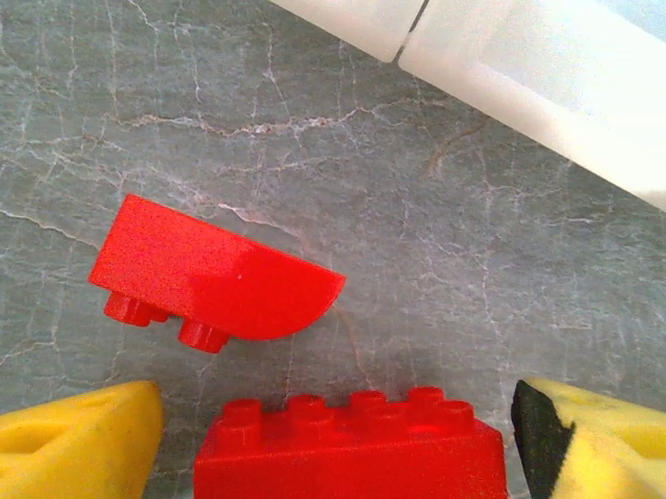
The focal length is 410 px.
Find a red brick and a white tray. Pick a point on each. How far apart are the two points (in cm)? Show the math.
Red brick: pixel (349, 451), depth ~ 7.8 cm
White tray: pixel (542, 62), depth ~ 9.0 cm
Difference across the image ~ 9.1 cm
Depth difference = 9.0 - 7.8 = 1.2 cm
Distance = sqrt(difference across the image**2 + depth difference**2) = sqrt(9.1**2 + 1.2**2) = 9.2 cm
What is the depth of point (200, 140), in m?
0.115
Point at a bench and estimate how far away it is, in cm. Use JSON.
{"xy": [489, 261], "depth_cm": 12.4}
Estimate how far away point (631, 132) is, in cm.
9.4
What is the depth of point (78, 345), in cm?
10.5
